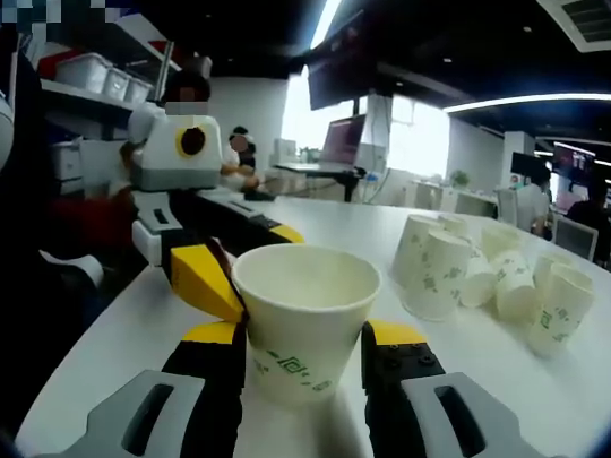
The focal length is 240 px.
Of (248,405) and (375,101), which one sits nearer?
(248,405)

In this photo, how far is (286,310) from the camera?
8.3cm

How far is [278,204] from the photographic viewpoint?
70.2 centimetres

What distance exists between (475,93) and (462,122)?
1139 mm

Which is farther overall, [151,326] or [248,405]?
[151,326]

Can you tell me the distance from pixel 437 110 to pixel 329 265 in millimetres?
5636

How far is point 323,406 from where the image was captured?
0.119 meters

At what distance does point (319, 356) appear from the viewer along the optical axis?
92 mm

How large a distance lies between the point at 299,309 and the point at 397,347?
42 mm

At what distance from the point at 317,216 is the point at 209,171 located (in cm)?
41.7

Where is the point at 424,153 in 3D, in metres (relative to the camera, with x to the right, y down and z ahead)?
(2.521, -1.557, 4.413)

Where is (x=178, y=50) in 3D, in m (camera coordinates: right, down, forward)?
(-1.804, -2.502, 2.319)

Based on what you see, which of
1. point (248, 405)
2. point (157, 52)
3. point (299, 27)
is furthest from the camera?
point (299, 27)

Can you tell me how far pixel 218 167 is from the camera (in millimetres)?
200

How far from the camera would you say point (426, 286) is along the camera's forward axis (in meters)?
0.216

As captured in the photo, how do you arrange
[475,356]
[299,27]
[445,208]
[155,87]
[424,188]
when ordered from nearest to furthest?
[475,356] → [155,87] → [299,27] → [445,208] → [424,188]

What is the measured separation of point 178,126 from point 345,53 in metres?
0.921

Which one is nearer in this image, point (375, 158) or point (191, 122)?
point (191, 122)

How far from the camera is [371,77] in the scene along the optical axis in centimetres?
69.7

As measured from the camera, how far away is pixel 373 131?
429.5cm

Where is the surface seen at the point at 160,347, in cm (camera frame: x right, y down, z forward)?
(-10.8, 9.2, 14.0)

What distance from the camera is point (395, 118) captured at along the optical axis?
4237mm

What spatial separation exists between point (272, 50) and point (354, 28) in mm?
3289
